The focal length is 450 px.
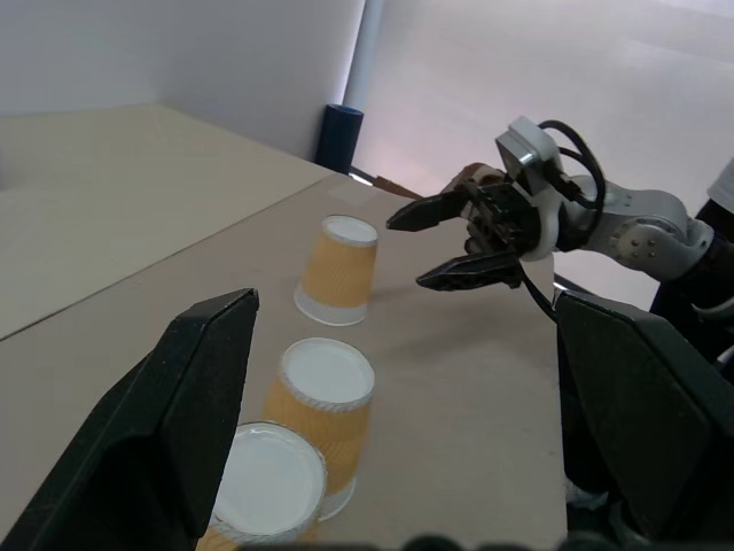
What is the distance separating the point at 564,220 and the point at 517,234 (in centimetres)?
5.2

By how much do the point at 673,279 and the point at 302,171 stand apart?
57.1cm

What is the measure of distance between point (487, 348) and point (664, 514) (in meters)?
0.379

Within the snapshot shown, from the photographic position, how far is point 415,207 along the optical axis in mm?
404

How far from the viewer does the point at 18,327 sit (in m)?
0.324

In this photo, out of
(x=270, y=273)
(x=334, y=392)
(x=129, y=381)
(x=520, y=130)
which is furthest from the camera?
(x=270, y=273)

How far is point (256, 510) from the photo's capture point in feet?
0.564

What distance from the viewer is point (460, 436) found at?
1.099ft

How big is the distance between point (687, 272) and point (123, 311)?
1.543ft

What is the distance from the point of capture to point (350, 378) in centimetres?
24.1

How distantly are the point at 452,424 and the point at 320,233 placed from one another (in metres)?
0.193

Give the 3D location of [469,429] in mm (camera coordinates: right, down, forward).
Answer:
(79, 117, 344)

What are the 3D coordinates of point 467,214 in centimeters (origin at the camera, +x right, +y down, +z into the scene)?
(9.1, -5.5, 40.7)

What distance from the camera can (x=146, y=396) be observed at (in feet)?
0.205

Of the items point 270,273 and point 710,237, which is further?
point 270,273

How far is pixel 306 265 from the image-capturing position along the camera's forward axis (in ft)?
1.359

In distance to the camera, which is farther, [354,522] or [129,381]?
[354,522]

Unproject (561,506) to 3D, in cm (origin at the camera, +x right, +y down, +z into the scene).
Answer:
(13.2, 15.6, 30.3)

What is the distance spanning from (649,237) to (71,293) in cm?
47.5

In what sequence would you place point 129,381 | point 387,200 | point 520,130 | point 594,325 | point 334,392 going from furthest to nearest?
point 387,200, point 520,130, point 334,392, point 594,325, point 129,381

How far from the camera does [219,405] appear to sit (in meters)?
0.078

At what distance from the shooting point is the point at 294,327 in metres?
0.399

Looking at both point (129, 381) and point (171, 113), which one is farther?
point (171, 113)
